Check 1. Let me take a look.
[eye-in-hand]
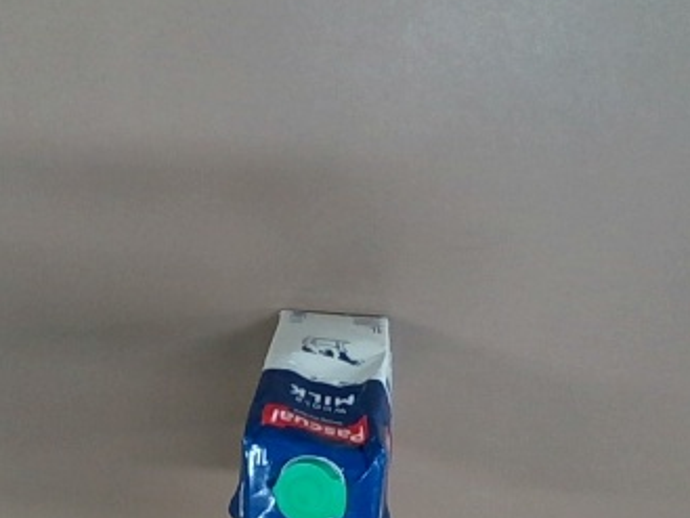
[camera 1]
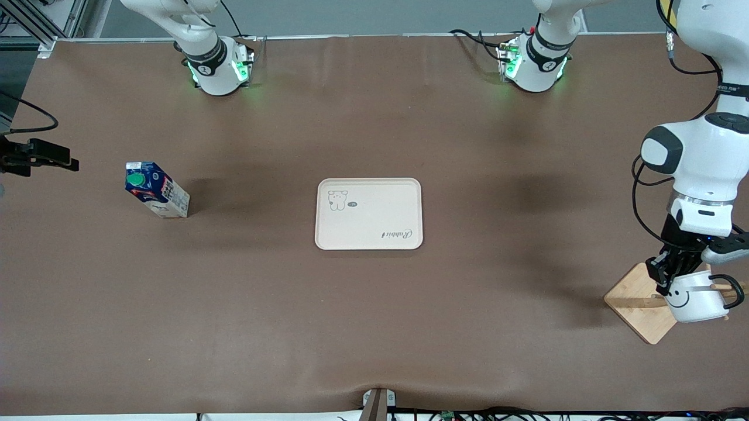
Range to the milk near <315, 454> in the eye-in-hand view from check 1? about 38.1 cm
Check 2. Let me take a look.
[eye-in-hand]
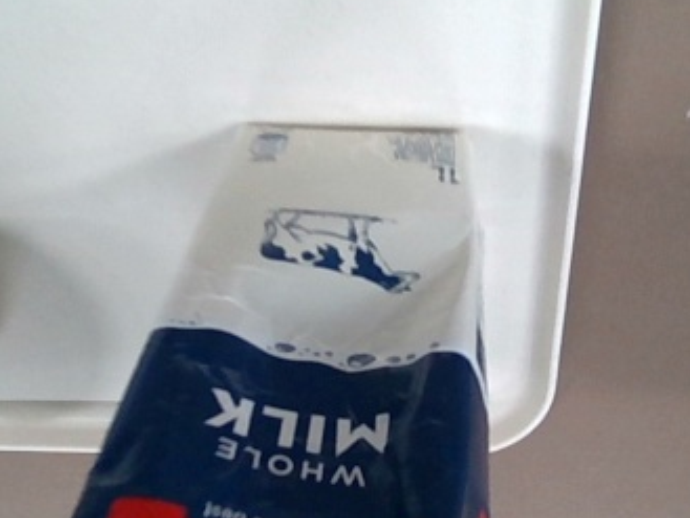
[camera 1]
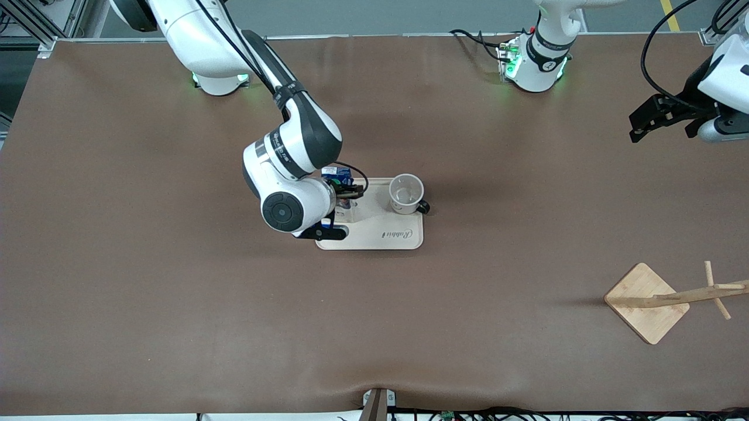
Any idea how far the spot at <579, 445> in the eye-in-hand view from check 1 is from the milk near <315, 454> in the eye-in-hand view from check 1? about 27.4 cm
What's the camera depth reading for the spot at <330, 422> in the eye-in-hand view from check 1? about 40.8 cm
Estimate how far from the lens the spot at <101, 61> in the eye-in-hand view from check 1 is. about 53.0 cm
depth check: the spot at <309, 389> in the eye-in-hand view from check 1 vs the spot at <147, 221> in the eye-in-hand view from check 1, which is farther the spot at <147, 221> in the eye-in-hand view from check 1
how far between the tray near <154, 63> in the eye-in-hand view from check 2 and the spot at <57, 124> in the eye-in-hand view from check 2 about 4.2 cm
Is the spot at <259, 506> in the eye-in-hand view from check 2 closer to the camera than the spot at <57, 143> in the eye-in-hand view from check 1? yes
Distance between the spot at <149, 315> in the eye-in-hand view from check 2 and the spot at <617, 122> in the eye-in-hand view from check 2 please about 18.1 cm
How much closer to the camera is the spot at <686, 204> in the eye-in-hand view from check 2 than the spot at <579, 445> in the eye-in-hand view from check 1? 30.4 cm
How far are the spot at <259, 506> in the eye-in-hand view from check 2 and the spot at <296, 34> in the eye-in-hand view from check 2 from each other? about 16.2 cm
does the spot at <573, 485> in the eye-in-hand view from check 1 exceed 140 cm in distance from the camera no
